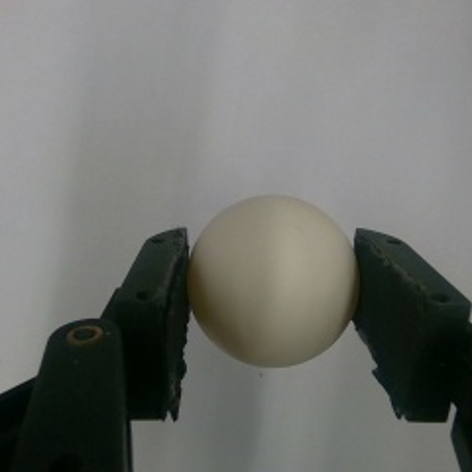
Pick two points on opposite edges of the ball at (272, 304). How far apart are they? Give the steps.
Actual size ≈ 3.3 cm
Edges: (272, 197), (272, 366)
Apparent size = 366 - 197 = 169 px
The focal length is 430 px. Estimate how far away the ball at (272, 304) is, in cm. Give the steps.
Distance = focal length * actual size / apparent size = 430 * 3.3 / 169 = 8.4 cm
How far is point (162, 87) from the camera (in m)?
0.199
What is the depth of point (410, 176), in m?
0.177
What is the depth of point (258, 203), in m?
0.087
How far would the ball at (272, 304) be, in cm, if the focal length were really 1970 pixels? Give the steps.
Distance = focal length * actual size / apparent size = 1970 * 3.3 / 169 = 38.5 cm
